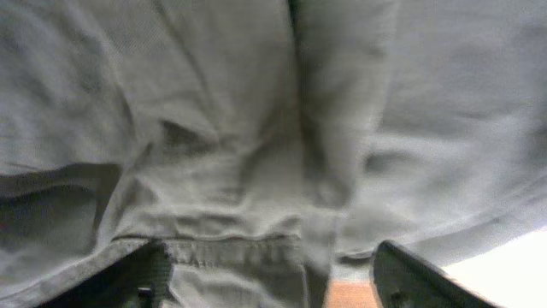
Between point (x=68, y=191) and point (x=540, y=82), the one lying at greater depth is point (x=68, y=191).
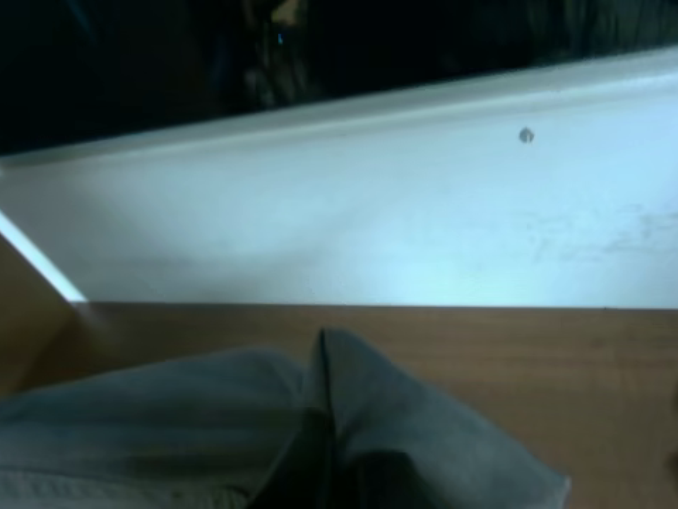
Between point (x=640, y=325) and point (x=521, y=37), the one lying at greater depth is point (x=640, y=325).
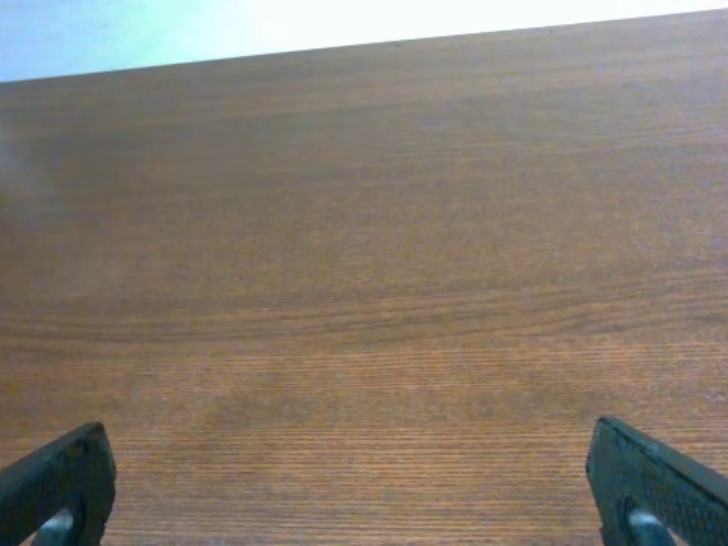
Between point (x=534, y=67) and point (x=590, y=210), the one lying at greater depth is point (x=534, y=67).
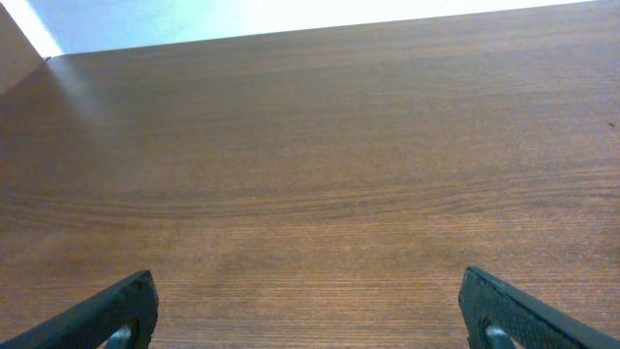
Between point (x=522, y=183) and point (x=480, y=330), the one lying at greater depth is point (x=522, y=183).
